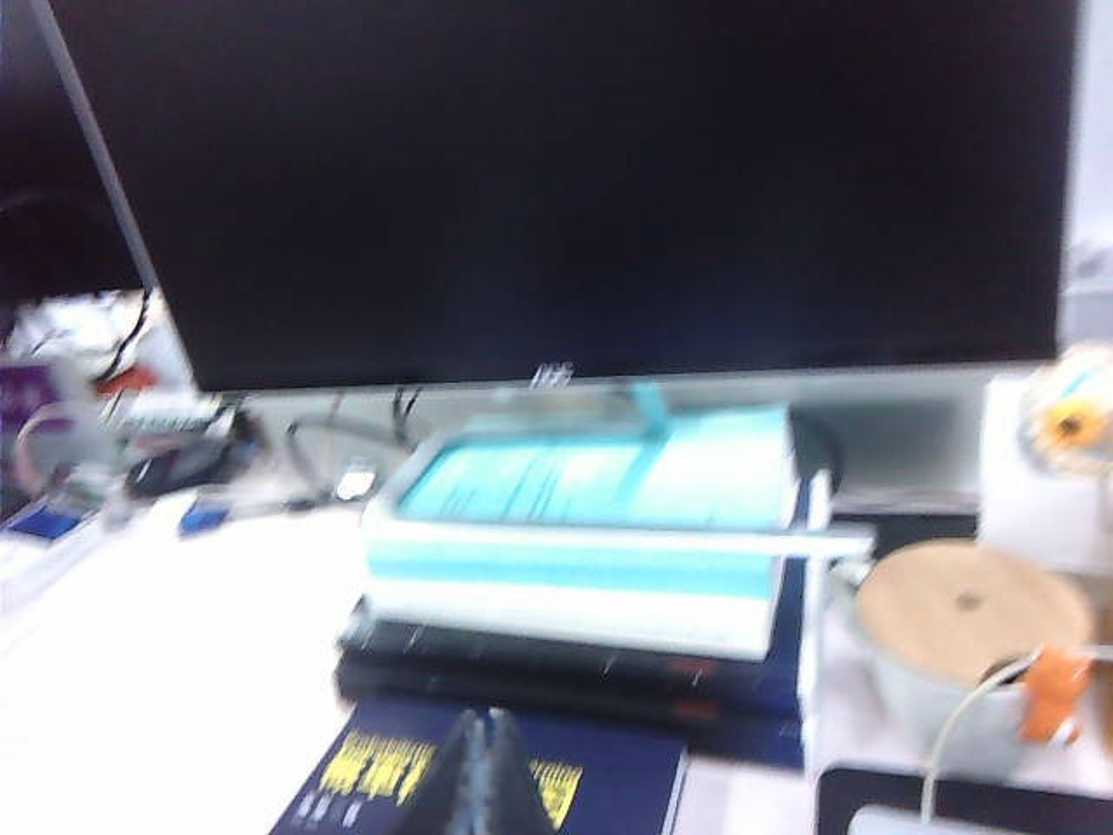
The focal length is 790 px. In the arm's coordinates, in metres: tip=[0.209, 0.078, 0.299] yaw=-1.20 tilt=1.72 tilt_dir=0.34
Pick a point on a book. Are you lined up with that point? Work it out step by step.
Book: pixel (609, 778)
Spot straight below the gripper: below the picture
Error right in the picture ≈ -0.016 m
Error up in the picture ≈ 0.233 m
Picture right, in the arm's axes = (cos(yaw), sin(yaw)) = (cos(-1.20), sin(-1.20)) = (0.362, -0.932)
Picture up, in the arm's axes = (-sin(yaw), cos(yaw)) = (0.932, 0.362)
Move = error right × picture right + error up × picture up = -0.016 × (0.362, -0.932) + 0.233 × (0.932, 0.362) = (0.211, 0.099) m
Goal = tip + move = (0.209, 0.078) + (0.211, 0.099) = (0.420, 0.177) m
Distance to move = √(0.211² + 0.099²) = 0.233 m
Lined up (within 0.02 m)? 0.233 ≥ 0.02, so no
